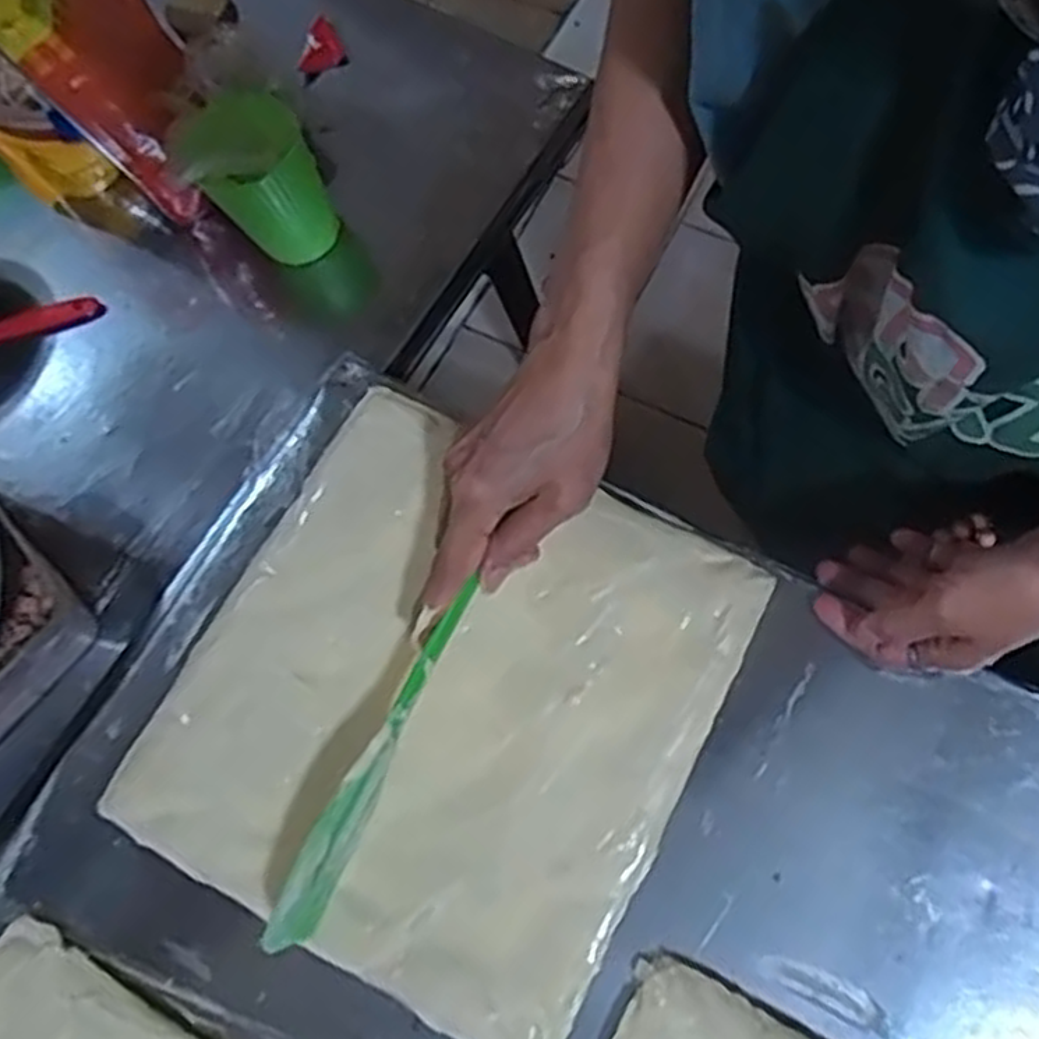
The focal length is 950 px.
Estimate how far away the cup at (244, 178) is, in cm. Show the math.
Endpoints: (196, 107), (338, 241)
True size ≈ 13.3 cm
Apparent size = √((338 - 196)² + (241 - 107)²) = 195 px
Distance from the camera = focal length · true size / apparent size = 950 · 13.3 / 195 = 64.8 cm
